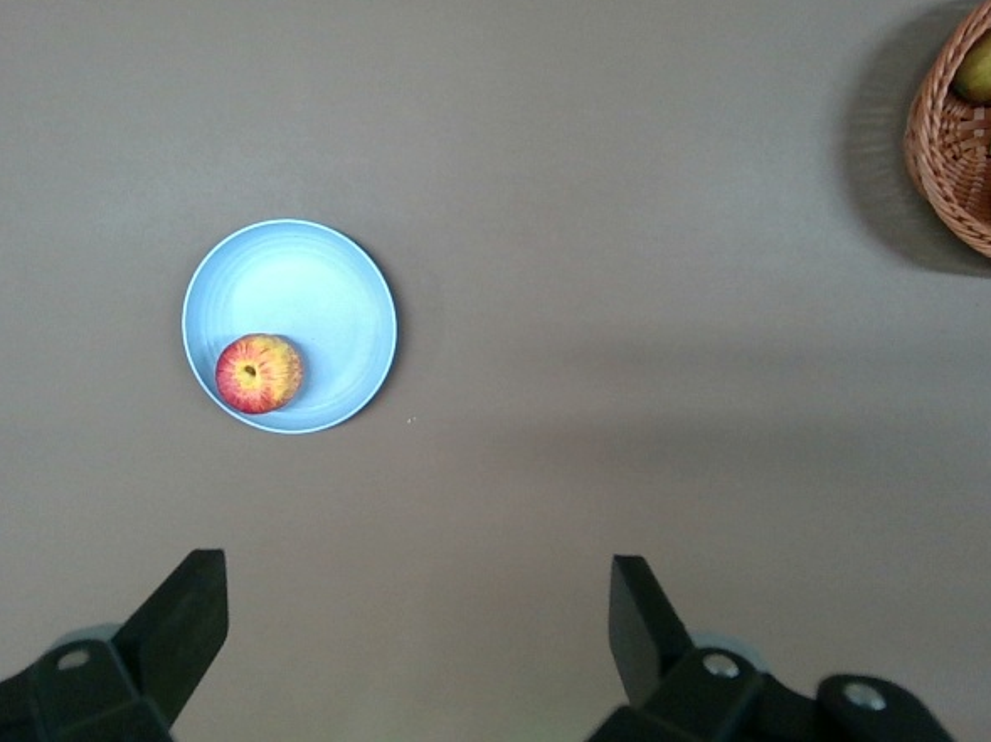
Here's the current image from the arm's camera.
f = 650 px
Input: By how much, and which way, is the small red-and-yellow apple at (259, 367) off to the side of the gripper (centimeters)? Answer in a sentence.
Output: Taken left-right from the claw, the small red-and-yellow apple at (259, 367) is located 16.7 centimeters to the left.
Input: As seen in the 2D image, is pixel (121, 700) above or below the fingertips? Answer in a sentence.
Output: In the 2D image, pixel (121, 700) is below the fingertips.
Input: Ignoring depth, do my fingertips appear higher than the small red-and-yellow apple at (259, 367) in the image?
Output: No.
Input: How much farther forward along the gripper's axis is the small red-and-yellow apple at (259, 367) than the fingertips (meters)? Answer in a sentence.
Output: For the fingertips to be even with the small red-and-yellow apple at (259, 367), the arm must advance 0.410 meters.
